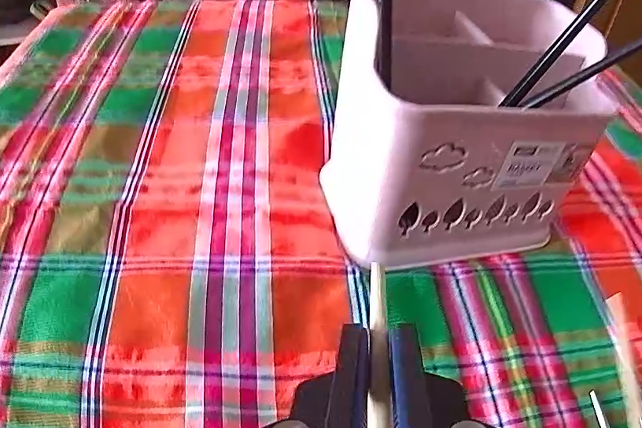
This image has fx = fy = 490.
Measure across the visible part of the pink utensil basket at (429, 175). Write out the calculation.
Physical span ~ 15.3 cm
Opposite edges: (336, 111), (590, 153)
Span in pixels = sqrt((590 - 336)**2 + (153 - 111)**2) = 257 px
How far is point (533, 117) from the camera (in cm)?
23.1
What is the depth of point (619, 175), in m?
0.409
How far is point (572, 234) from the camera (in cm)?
33.3
